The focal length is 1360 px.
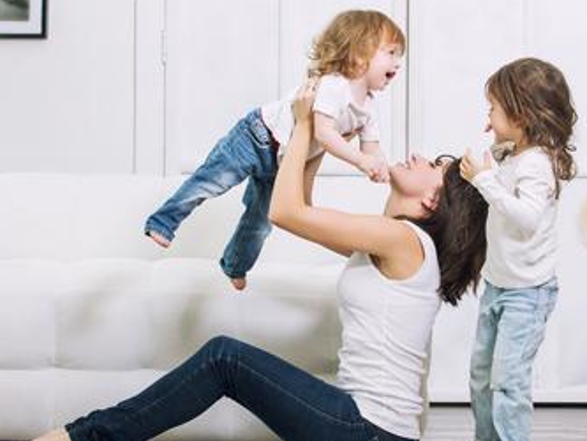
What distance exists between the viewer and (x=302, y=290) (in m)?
3.40

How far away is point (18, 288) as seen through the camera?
3453 mm

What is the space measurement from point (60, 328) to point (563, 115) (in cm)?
134

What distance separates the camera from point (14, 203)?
12.9 ft

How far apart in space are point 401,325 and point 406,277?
10 centimetres

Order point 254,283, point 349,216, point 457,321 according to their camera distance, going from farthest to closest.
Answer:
point 457,321 > point 254,283 > point 349,216

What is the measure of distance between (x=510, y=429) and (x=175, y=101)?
2.28 metres

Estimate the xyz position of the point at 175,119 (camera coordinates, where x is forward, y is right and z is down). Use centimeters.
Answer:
(491, -42, -36)

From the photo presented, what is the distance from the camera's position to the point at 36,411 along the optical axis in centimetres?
345

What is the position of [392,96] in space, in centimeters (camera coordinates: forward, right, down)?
(481, 35, -44)

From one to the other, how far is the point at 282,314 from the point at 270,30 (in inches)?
69.1

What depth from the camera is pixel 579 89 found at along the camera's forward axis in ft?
15.5

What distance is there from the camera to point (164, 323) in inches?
134

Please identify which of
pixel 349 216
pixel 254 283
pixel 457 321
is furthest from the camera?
pixel 457 321

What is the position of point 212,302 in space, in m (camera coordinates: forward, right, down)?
(3.41, -0.20, 0.20)

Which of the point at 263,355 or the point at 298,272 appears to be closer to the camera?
the point at 263,355

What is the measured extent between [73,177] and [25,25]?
1214mm

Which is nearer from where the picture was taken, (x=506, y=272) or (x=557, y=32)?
(x=506, y=272)

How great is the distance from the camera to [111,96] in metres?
4.97

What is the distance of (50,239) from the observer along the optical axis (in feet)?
12.7

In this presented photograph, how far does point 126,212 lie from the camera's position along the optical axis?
3896mm

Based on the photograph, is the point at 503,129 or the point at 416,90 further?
the point at 416,90

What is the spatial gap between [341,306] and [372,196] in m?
0.94
